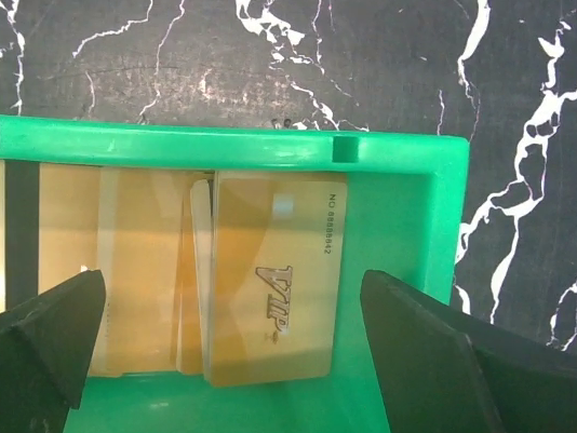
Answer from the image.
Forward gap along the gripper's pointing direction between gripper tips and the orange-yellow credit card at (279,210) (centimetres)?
Approx. 3.9 centimetres.
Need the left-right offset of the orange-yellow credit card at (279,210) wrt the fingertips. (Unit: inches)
Right: 1.0 inches.
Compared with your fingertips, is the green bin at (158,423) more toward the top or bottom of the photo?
Bottom.
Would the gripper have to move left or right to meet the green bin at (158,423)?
Left.
